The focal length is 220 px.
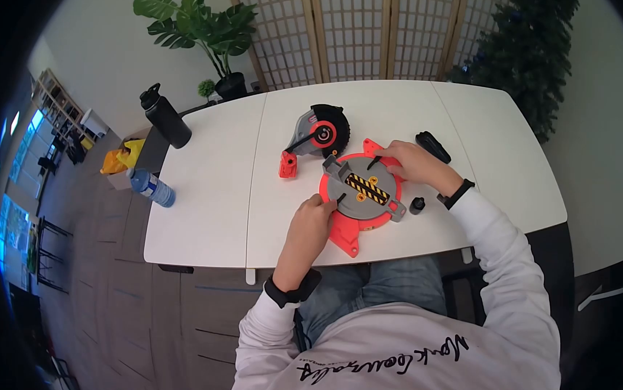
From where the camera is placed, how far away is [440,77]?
4.153 ft

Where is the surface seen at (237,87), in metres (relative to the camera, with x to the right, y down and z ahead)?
(-0.466, -0.656, 1.202)

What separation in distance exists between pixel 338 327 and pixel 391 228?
9.98 inches

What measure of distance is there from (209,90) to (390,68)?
1.168m

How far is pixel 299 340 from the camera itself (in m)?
0.608

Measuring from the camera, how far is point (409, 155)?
15.39 inches

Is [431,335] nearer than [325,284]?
Yes

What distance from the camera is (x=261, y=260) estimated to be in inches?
19.71

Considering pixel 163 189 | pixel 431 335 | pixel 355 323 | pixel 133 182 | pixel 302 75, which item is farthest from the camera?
pixel 302 75

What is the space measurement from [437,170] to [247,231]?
1.468ft

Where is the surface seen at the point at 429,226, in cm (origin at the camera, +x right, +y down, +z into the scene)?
(27.3, 7.3, 46.3)

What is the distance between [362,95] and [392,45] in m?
0.790

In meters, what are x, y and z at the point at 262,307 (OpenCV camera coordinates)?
(-0.093, 0.201, 0.362)

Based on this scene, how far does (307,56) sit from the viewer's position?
1192 millimetres

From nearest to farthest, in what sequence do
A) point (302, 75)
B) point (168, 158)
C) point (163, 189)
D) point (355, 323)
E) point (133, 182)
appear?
point (355, 323)
point (133, 182)
point (163, 189)
point (168, 158)
point (302, 75)

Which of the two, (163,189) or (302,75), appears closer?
(163,189)

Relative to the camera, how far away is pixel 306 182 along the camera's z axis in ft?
1.842

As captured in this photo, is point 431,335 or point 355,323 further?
point 355,323

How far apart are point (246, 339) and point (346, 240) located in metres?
0.289

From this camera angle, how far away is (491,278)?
0.868 ft

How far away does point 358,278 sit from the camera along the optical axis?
1.900 feet

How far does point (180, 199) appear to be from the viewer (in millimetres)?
637

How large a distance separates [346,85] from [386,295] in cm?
66.5
